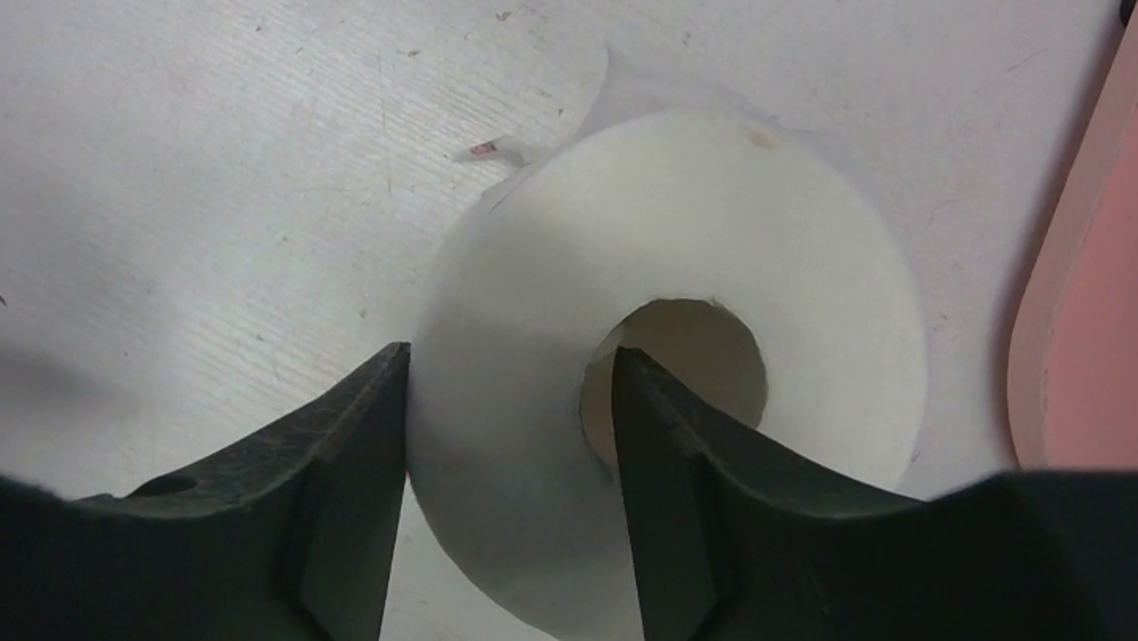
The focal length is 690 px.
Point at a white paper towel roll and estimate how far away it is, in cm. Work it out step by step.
Pixel: (807, 243)
Edge pixels: (423, 510), (877, 218)
Span in pixels = √((877 − 423)² + (510 − 218)²) = 540 px
True span ≈ 10.7 cm
Distance from the camera = focal length × true span ÷ span in pixels = 690 × 10.7 ÷ 540 = 13.7 cm
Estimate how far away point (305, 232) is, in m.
0.236
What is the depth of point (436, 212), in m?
0.240
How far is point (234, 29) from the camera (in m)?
0.228
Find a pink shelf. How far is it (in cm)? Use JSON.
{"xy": [1123, 289], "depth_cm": 24.2}
